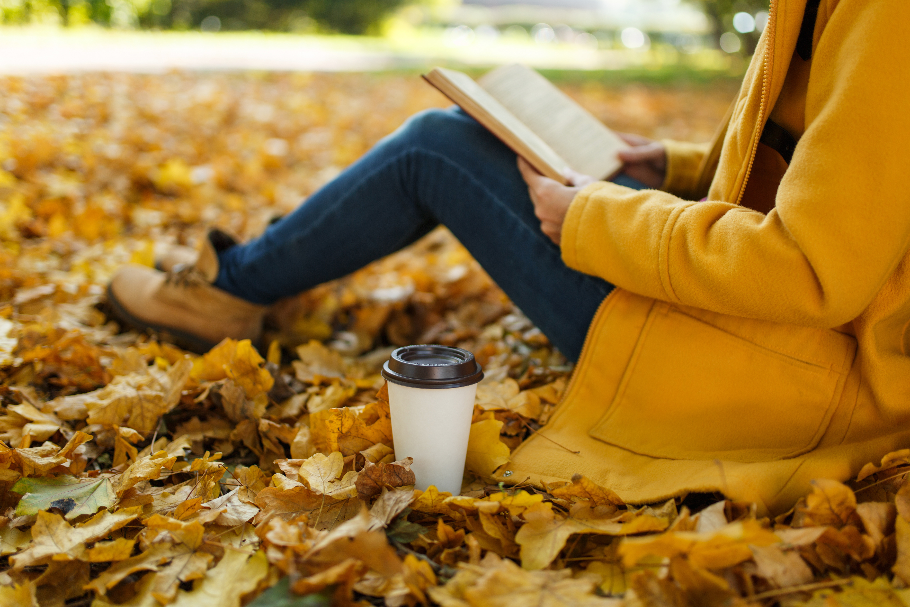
The real-world length of the brown plastic lid comes to approximately nine centimetres.
From the takeaway coffee cup at (433, 409) to the brown leather boot at (184, 301) it is fifty-two centimetres.
Measured in 3D, the distance from the open book at (534, 119) to the brown plastic lid at (432, 367) is forty-five centimetres.
Checking the coat sleeve at (682, 167) against the brown plastic lid, the one with less depth is the brown plastic lid.
The real-world width of the takeaway coffee cup at (433, 409) is close to eight centimetres.
